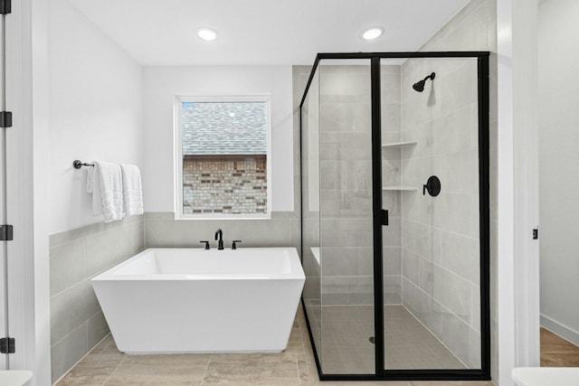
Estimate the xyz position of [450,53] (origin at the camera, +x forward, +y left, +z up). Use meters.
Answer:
(2.12, -0.96, 0.83)

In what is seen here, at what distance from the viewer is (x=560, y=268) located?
8.98 feet

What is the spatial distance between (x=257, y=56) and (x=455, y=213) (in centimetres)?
222

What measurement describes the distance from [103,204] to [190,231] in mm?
1118

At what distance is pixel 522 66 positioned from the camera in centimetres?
184

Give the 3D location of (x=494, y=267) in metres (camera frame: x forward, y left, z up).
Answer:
(2.08, -1.20, -0.43)

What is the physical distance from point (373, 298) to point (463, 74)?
1459 mm

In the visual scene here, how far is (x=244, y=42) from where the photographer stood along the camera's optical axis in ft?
9.84

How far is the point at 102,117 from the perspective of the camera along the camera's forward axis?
9.13 feet

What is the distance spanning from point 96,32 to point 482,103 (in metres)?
2.76

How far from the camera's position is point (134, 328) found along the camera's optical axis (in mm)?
2443

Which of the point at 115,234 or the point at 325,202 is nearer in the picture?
the point at 325,202

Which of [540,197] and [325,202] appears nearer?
[325,202]

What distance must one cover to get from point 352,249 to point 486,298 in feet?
2.74

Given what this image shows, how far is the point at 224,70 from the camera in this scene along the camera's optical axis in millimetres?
3537

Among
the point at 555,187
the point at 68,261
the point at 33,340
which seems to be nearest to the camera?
the point at 33,340

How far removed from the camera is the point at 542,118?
2818 mm

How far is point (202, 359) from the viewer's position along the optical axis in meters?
2.49

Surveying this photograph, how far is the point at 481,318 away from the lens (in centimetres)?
213

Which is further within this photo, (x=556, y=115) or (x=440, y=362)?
(x=556, y=115)

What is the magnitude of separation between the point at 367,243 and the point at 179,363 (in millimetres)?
1516

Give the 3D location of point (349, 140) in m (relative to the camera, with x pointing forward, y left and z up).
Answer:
(2.17, -0.37, 0.32)

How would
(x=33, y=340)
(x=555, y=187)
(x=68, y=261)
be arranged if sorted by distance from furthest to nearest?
(x=555, y=187)
(x=68, y=261)
(x=33, y=340)
